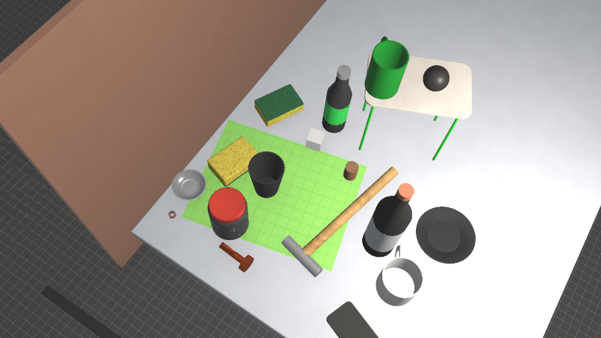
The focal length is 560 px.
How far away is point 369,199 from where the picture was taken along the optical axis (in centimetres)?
135.5

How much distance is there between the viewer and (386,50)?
3.913 feet

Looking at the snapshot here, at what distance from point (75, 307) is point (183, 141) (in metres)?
0.891

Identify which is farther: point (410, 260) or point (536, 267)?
point (536, 267)

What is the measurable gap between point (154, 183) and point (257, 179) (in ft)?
2.123

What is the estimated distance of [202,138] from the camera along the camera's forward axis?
2051 mm

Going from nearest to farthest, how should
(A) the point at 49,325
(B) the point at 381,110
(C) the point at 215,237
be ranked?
(C) the point at 215,237 → (B) the point at 381,110 → (A) the point at 49,325

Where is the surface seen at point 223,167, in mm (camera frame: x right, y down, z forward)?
(-184, -4, 1353)

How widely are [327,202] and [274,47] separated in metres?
1.001

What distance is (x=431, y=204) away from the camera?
4.525 feet

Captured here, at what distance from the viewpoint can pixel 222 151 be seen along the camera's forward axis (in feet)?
4.496

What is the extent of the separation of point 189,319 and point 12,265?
67.0cm

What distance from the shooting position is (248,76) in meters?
2.118

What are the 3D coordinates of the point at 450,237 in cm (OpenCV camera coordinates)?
(35.6, 16.2, 134.0)

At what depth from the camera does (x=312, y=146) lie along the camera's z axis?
141.6cm

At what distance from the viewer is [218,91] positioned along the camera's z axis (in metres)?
1.948

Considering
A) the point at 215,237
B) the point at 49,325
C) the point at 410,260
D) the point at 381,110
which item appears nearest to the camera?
the point at 410,260

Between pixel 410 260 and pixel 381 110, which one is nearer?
pixel 410 260

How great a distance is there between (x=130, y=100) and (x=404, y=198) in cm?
80.5

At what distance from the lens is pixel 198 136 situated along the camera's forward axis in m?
2.008

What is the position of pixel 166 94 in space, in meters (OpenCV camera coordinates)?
(-0.390, -0.215, 1.636)

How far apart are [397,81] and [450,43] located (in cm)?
50.7

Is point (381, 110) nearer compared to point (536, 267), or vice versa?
point (536, 267)
